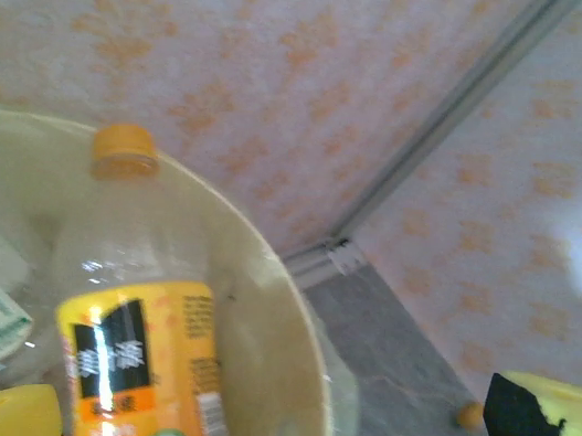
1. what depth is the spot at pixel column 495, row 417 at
The spot at pixel column 495, row 417 appears at a camera distance of 0.090 metres.
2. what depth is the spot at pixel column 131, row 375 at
The spot at pixel column 131, row 375 appears at a camera distance of 0.143 metres.
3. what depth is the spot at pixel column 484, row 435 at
The spot at pixel column 484, row 435 appears at a camera distance of 0.626 metres.
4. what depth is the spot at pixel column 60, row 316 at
The spot at pixel column 60, row 316 appears at a camera distance of 0.158 metres.
